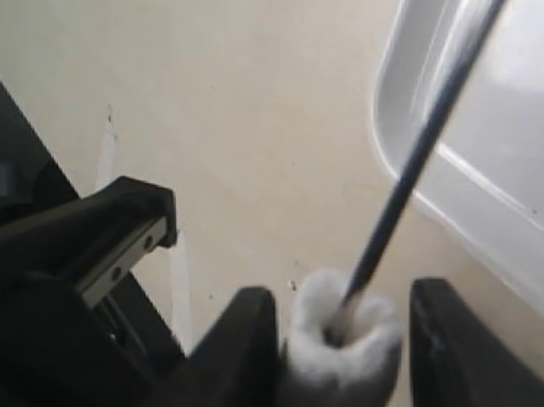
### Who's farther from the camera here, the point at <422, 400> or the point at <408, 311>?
the point at <408, 311>

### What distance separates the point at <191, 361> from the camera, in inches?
3.7 inches

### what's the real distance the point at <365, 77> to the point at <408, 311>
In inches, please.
3.4 inches

